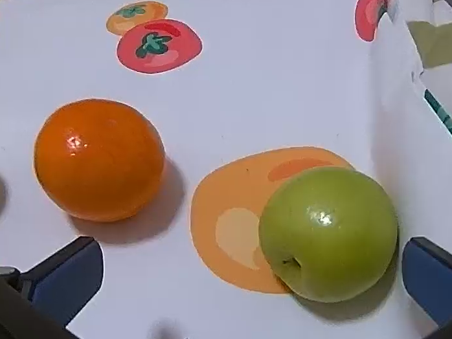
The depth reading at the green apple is 0.17 m.
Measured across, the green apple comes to 0.05 m.
